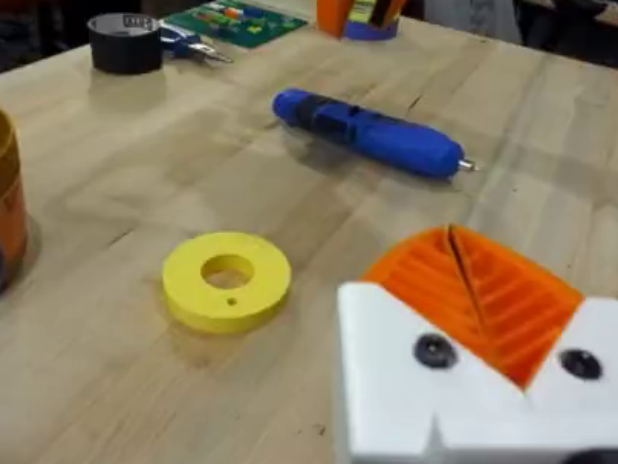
> Grasp planning: width of the black tape roll located at [124, 32] in cm? Roughly is fine. Tell me briefly.
Approximately 8 cm.
> Find the depth of the black tape roll located at [124, 32]. Give it in cm. Roughly is fine. Tell me briefly.
Its depth is about 66 cm.
> Not the length, the width: how wide is the blue screwdriver located at [410, 146] in cm? Roughly is fine. Tell me briefly.
About 4 cm.
